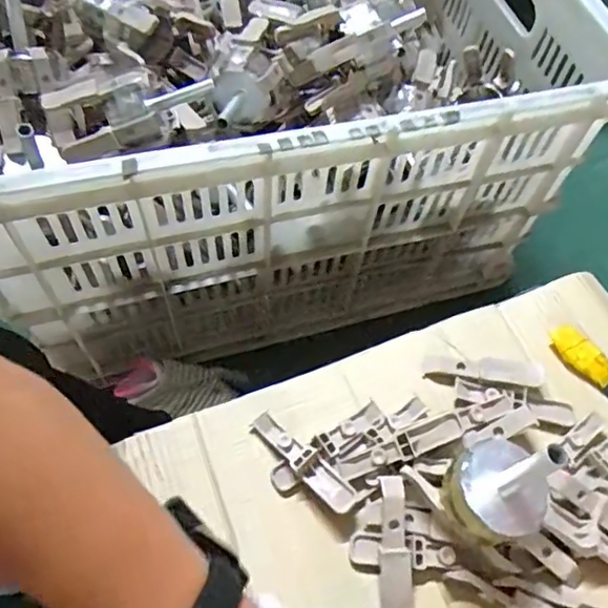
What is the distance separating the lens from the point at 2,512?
25.7cm

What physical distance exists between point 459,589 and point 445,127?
368 mm

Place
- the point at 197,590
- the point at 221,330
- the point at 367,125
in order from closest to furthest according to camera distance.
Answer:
the point at 197,590 < the point at 367,125 < the point at 221,330

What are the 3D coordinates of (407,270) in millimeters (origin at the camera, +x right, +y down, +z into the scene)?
(137, -46, 778)

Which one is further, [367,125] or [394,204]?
[394,204]

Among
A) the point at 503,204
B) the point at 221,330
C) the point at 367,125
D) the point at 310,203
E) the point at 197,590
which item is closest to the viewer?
the point at 197,590

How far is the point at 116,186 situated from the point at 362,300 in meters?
0.42

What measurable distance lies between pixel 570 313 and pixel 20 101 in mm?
564

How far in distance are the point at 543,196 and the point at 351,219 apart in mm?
245

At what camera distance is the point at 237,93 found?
61.0 cm

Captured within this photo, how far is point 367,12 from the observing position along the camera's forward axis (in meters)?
0.59

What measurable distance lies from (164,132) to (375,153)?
0.21m

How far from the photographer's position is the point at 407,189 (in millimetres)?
618

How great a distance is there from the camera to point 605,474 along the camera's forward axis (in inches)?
18.66

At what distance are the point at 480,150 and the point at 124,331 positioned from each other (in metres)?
0.45

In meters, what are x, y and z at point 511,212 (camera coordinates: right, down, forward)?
(0.255, -0.113, 0.715)

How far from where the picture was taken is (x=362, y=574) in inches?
17.35

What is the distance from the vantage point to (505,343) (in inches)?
20.45

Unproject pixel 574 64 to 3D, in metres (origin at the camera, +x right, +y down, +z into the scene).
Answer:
(0.305, -0.270, 0.641)

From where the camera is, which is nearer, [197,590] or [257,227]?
[197,590]

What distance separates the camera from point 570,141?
61.6 centimetres

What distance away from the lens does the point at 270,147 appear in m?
0.48

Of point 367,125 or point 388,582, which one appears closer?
point 388,582
